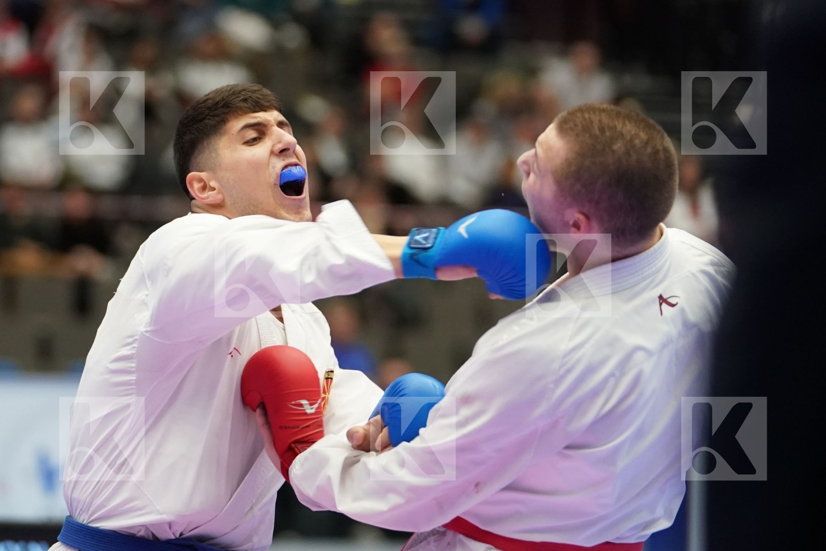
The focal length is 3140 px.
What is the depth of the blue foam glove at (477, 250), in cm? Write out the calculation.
Opposite edges: (408, 234), (551, 264)
True size ≈ 21.2 cm
Apparent size = √((551 - 408)² + (264 - 234)²) = 146 px
Depth = focal length × true size / apparent size = 3140 × 21.2 / 146 = 455.9 cm
